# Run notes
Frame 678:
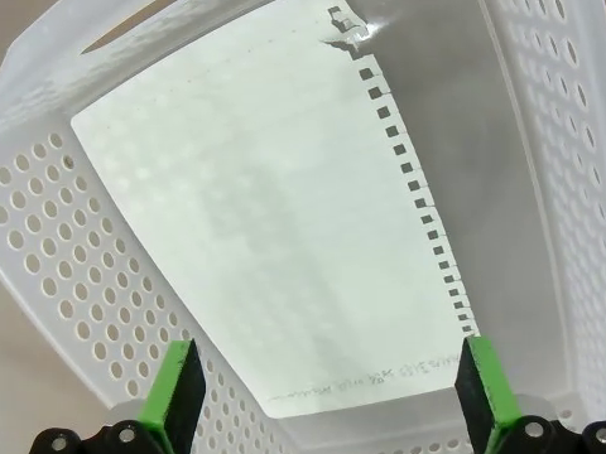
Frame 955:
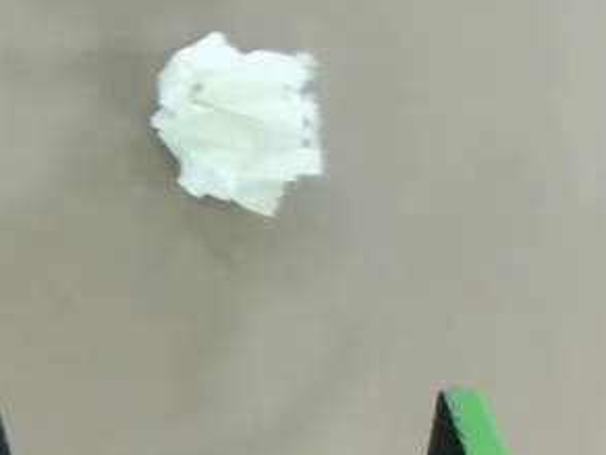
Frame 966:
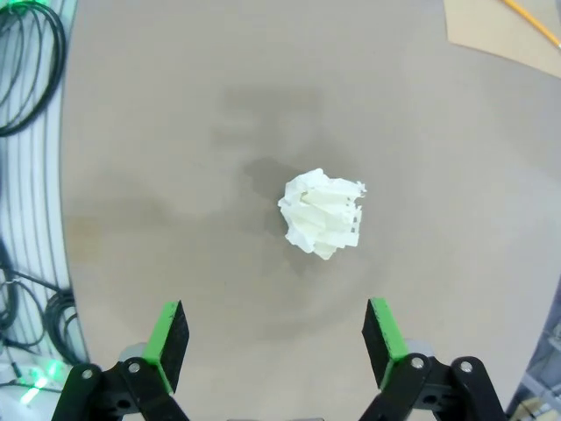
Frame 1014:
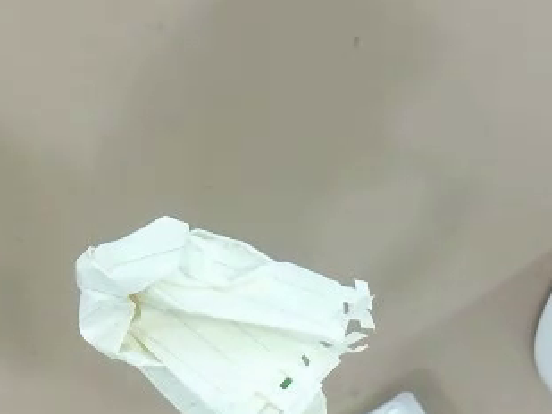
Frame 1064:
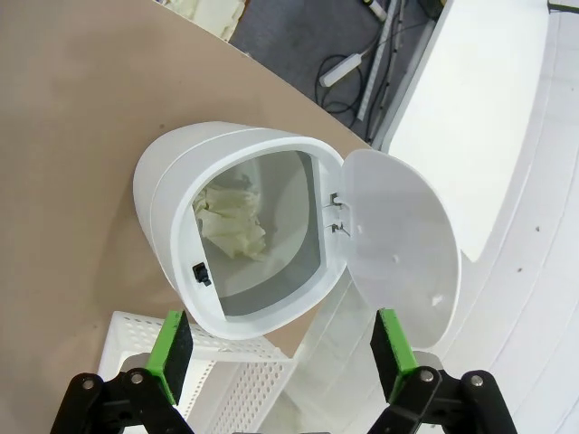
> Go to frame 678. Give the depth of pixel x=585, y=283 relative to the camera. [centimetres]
15.8 centimeters
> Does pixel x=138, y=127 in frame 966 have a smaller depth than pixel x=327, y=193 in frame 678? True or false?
False
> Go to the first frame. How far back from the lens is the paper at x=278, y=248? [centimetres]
21.2 centimeters
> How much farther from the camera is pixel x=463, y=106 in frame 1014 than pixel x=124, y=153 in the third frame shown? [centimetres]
6.4 centimeters
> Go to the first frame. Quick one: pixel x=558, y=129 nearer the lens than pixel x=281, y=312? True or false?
True
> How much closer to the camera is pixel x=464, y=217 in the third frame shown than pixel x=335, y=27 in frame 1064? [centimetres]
107.1 centimeters
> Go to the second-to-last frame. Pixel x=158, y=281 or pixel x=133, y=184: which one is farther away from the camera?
Pixel x=133, y=184
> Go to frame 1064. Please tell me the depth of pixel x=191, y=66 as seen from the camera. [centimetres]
26.1 centimeters
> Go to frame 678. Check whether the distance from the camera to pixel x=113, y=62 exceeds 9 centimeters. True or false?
True
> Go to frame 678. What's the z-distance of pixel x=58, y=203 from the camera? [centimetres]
18.2 centimeters
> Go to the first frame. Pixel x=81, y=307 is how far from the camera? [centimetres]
18.0 centimeters
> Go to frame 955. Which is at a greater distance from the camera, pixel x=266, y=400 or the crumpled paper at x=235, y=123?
Pixel x=266, y=400
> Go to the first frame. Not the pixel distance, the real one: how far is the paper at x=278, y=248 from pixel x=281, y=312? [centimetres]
3.8 centimeters
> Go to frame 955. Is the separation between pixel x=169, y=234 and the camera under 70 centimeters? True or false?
True
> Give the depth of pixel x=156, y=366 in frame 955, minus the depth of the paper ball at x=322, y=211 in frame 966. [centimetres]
8.5 centimeters
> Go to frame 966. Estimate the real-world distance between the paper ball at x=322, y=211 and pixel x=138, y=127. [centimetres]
16.5 centimeters
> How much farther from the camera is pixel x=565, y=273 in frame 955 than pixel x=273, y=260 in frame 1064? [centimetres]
7.1 centimeters
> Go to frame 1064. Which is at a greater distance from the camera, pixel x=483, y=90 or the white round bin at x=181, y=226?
Pixel x=483, y=90
